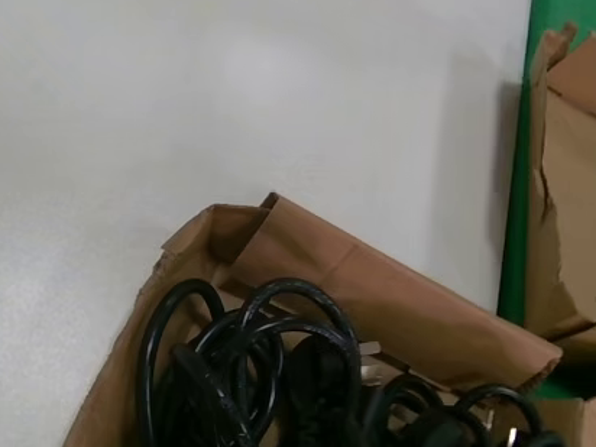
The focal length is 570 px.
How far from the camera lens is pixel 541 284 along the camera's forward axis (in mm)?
334

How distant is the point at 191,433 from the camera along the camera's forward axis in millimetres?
219

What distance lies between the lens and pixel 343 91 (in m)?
0.386

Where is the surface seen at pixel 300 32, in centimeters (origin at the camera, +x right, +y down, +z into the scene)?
(0.1, -12.8, 39.2)

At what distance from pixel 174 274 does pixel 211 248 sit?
31 millimetres

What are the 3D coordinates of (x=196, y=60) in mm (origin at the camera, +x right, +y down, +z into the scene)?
(-62, -99, 348)

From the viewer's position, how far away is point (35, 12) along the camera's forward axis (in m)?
0.316

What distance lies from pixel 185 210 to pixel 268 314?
7.5cm

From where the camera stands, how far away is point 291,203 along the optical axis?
25.2cm

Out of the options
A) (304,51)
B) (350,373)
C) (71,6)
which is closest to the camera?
(350,373)

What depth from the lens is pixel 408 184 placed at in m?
0.375

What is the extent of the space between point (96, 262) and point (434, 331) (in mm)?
170

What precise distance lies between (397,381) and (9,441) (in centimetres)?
18.2

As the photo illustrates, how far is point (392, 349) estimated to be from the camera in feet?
0.970

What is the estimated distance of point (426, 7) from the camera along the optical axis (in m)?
0.460

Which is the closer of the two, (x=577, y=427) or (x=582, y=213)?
(x=577, y=427)

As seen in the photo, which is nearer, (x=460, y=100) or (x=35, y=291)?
(x=35, y=291)

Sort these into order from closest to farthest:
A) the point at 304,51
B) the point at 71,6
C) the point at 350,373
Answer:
1. the point at 350,373
2. the point at 71,6
3. the point at 304,51

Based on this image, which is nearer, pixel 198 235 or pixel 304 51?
pixel 198 235

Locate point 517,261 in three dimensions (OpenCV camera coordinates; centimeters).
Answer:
(14.1, 2.5, 37.1)

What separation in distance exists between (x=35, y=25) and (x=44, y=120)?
62 millimetres

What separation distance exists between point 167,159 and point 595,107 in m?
0.357

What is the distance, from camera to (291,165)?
1.130 feet
